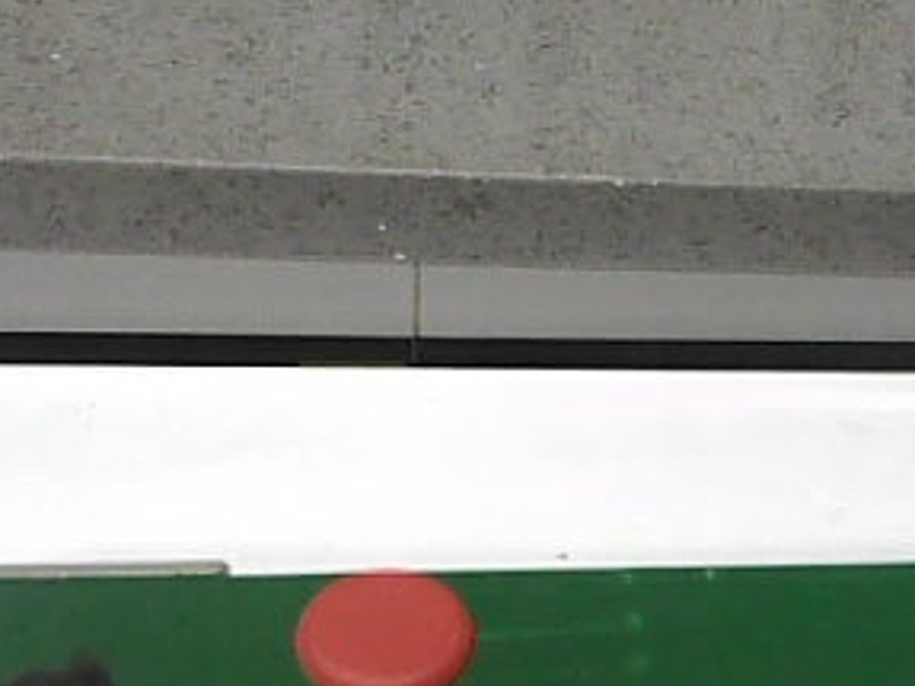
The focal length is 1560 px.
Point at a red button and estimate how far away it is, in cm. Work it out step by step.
Location: (384, 636)
Edges: (294, 639), (476, 639)
Span in the image = 476 - 294 = 182 px
Actual span ≈ 4.0 cm
Depth = focal length · actual span / span in the image = 1560 · 4.0 / 182 = 34.3 cm
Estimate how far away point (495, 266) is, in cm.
60.6
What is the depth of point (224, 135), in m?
0.569
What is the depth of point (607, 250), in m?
0.597
